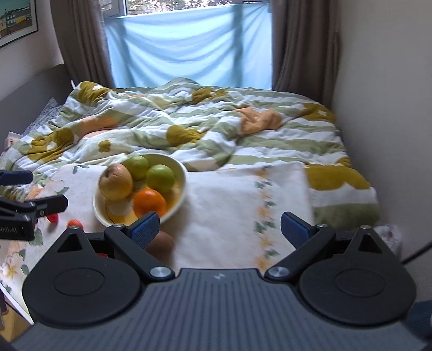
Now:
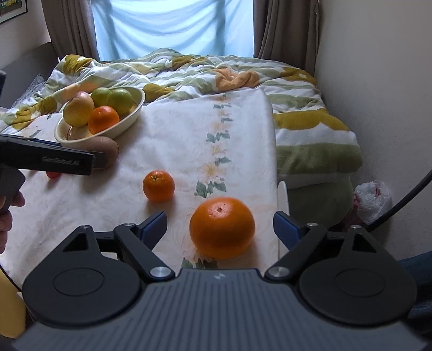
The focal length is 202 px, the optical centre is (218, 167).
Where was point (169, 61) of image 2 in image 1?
[189, 95]
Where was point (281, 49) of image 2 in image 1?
[299, 80]
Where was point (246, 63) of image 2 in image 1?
[266, 98]
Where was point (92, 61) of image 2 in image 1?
[109, 91]
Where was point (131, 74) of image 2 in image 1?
[151, 110]
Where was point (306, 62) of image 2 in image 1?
[324, 93]
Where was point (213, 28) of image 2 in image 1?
[230, 57]
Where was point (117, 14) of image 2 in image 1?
[132, 38]
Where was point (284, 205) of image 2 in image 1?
hidden
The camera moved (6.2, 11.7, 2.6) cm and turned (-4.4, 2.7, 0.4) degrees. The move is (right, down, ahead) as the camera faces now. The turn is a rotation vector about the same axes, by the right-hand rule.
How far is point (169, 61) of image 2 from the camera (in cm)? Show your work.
In image 1: (189, 95)
Lens distortion: too large to triangulate
Estimated depth ≈ 102.7 cm
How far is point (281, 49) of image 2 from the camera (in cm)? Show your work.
In image 1: (299, 80)
Lens distortion: too large to triangulate
Estimated depth ≈ 112.9 cm
